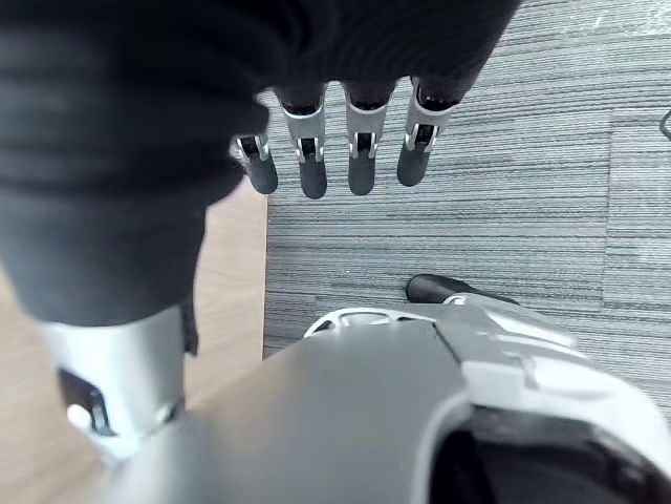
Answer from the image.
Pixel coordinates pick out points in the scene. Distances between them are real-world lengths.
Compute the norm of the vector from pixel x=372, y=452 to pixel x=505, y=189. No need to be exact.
56 cm
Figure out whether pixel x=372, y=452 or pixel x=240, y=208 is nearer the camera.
pixel x=372, y=452
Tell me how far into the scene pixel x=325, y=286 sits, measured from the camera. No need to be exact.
63 cm
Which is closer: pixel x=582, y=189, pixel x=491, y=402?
pixel x=491, y=402
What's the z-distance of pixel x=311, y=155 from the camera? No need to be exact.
16 cm
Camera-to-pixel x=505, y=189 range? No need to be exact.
52 cm
